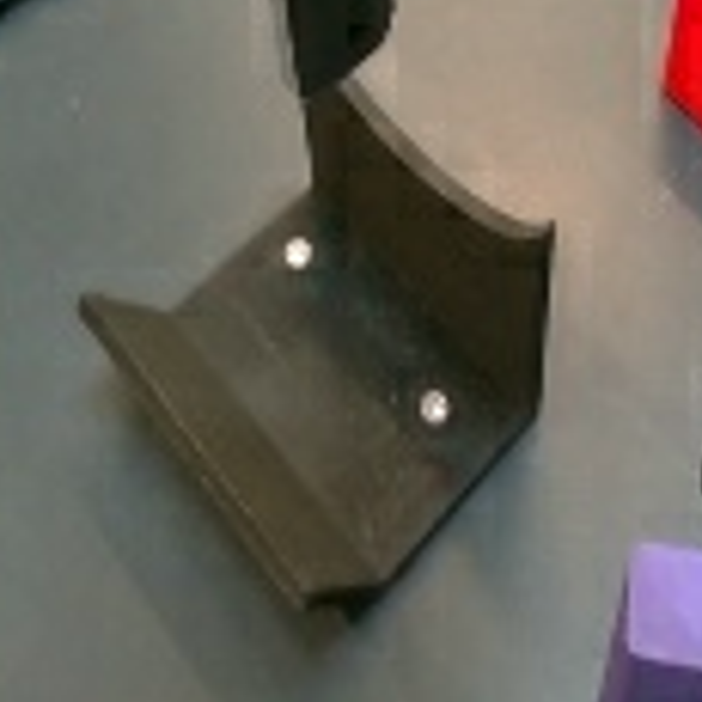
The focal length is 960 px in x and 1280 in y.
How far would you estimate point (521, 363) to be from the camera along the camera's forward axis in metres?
0.320

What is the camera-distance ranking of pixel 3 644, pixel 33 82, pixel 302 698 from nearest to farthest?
pixel 302 698 → pixel 3 644 → pixel 33 82

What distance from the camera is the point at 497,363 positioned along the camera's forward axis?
13.06 inches

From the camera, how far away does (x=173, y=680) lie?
1.014 ft

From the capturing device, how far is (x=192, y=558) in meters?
0.329

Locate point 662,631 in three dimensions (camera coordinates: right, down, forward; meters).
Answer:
(0.065, 0.044, 0.192)

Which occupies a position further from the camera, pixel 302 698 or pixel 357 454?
pixel 357 454

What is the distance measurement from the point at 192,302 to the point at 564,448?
0.145 m

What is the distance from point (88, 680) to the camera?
313 mm

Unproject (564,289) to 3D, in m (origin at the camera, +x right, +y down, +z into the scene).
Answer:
(0.083, -0.018, 0.364)

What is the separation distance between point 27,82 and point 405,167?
0.681 feet

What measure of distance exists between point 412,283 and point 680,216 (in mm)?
114

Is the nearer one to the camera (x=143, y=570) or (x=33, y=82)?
(x=143, y=570)

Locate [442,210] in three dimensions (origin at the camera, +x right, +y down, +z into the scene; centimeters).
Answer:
(3.1, -3.5, 31.7)

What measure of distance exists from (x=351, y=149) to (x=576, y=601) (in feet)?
0.474

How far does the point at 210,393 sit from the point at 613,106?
0.651 feet

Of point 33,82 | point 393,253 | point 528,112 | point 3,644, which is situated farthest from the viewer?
point 33,82

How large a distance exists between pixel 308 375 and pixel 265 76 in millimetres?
133

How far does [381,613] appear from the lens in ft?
1.021

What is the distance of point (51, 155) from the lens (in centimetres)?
42.5

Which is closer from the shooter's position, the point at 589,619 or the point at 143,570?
the point at 589,619

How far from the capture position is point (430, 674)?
11.79 inches

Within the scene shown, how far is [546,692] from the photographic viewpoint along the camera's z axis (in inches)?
11.49
